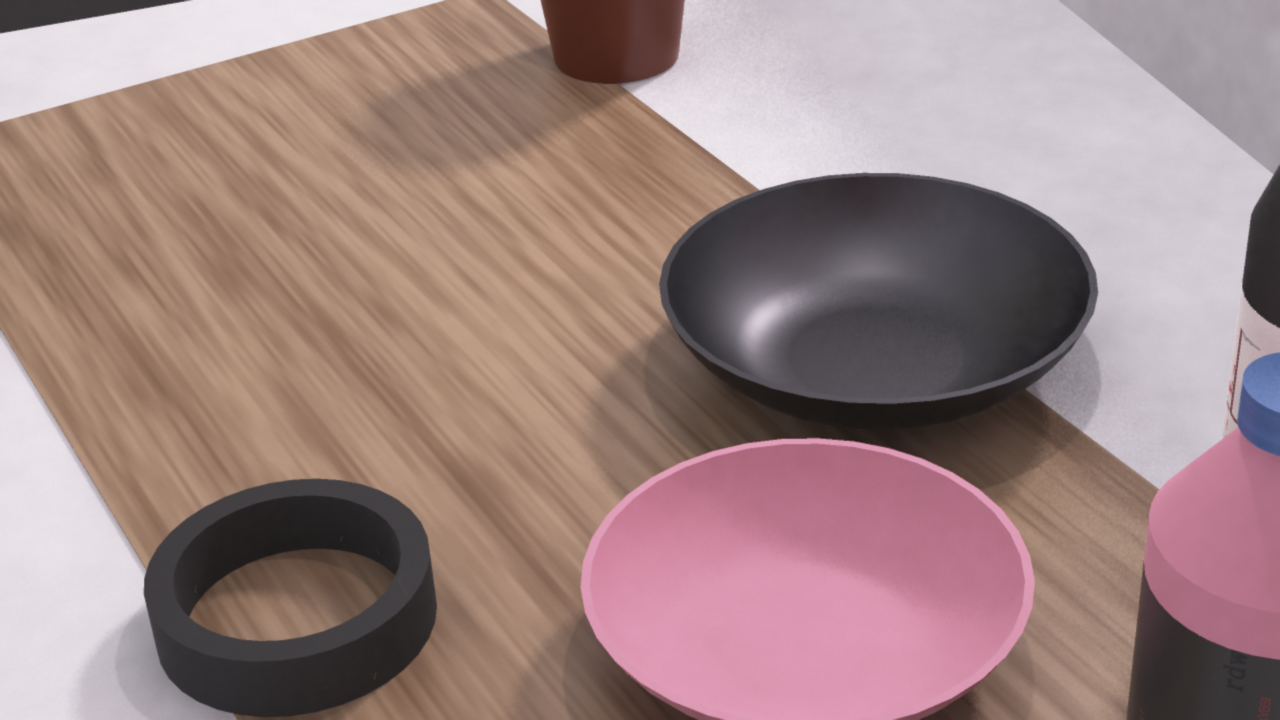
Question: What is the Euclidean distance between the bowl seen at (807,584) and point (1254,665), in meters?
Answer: 0.196 m.

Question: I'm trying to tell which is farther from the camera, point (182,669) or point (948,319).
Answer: Point (948,319).

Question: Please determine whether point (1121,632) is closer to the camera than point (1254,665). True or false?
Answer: False.

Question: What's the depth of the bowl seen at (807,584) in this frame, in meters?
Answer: 0.711 m.

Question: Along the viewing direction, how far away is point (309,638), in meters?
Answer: 0.671 m.

